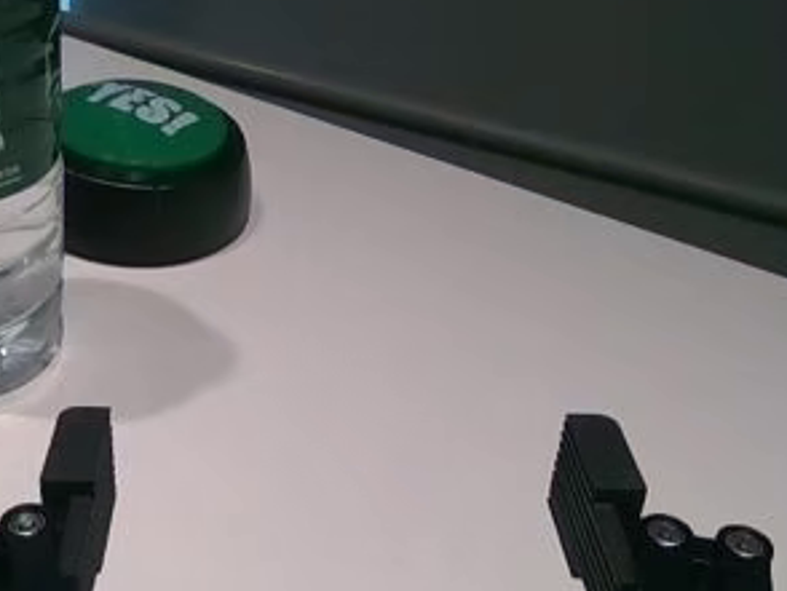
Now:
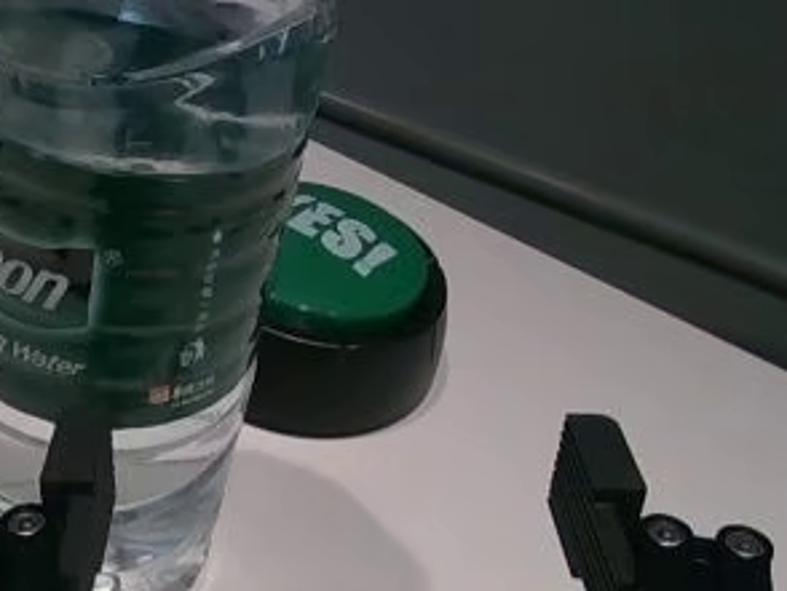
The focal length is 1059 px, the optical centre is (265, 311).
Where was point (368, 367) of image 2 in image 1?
[181, 204]
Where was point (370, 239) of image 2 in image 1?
[177, 110]
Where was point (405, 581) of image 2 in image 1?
[218, 353]
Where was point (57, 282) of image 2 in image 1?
out of view
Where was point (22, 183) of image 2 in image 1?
out of view
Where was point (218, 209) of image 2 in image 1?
out of view
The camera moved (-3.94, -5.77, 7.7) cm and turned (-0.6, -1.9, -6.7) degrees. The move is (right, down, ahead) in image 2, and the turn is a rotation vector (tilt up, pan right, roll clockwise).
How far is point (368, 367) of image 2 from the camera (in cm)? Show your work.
In image 1: (181, 204)
Lens distortion: small
Without the rotation = (181, 204) rotated by (0.6, 1.9, 6.7) degrees = (230, 186)
Parallax in y = 186 - 367 = -181 px
Pixels from centre = 186 - 311 = -125 px
Depth = (focal length * move down - pixels from centre * move ahead) / parallax = (1059 * (-5.77) - (-125) * 7.7) / (-181) = (-6110.43 - (-962.5)) / (-181) = -5147.93 / (-181) = 28.4 cm
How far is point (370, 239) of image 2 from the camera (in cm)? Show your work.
In image 1: (177, 110)
Lens distortion: small
Without the rotation = (177, 110) rotated by (0.6, 1.9, 6.7) degrees = (237, 92)
Parallax in y = 92 - 239 = -147 px
Pixels from centre = 92 - 311 = -219 px
Depth = (focal length * move down - pixels from centre * move ahead) / parallax = (1059 * (-5.77) - (-219) * 7.7) / (-147) = (-6110.43 - (-1686.3)) / (-147) = -4424.13 / (-147) = 30.1 cm
